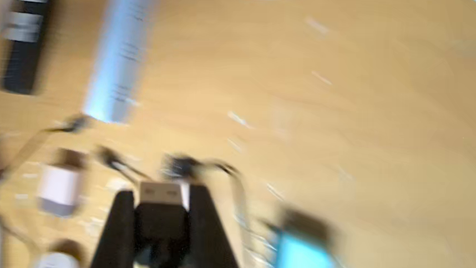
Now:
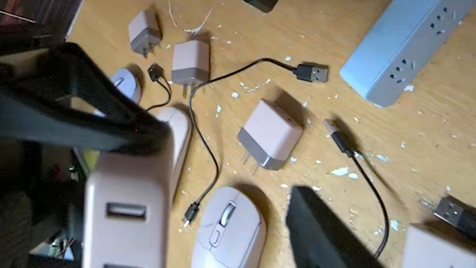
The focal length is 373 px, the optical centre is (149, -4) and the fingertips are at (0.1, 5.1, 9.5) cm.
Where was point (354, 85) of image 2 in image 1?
[100, 117]
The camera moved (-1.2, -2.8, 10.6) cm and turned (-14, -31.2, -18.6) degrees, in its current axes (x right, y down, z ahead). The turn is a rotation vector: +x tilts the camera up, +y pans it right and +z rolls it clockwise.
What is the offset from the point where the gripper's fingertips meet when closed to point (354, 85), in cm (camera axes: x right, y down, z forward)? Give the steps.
Match in image 1: (100, 117)
Lens distortion: small
Corrected for the turn = (100, 117) rotated by (14, 31.2, 18.6) degrees = (284, 37)
Shift in x = 284 - 354 = -70 px
Pixels from centre = 284 - 149 = 135 px
Depth = (focal length * move right - pixels from centre * move ahead) / shift = (373 * (-1.2) - 135 * 10.6) / (-70) = (-447.6 - 1431) / (-70) = -1878.6 / (-70) = 26.8 cm
Right of the camera ~ 14.7 cm
Down from the camera ~ 6.0 cm
Offset = (right, down, depth) - fingertips = (14.7, 6.0, 26.8) - (0.1, 5.1, 9.5) = (14.6, 0.9, 17.3) cm
Would the fingertips close on that exact spot? no
